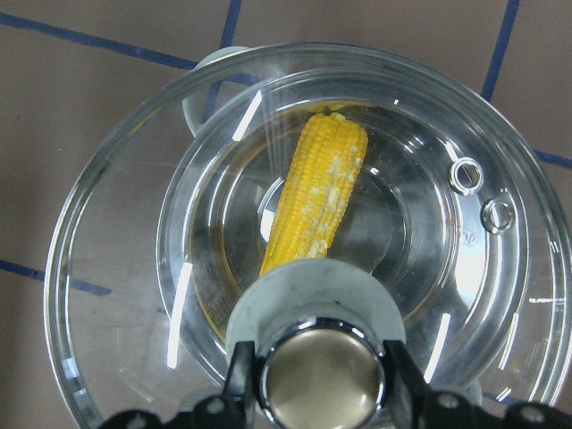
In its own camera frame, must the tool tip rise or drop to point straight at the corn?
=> up
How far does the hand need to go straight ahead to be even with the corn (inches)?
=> 5.7 inches
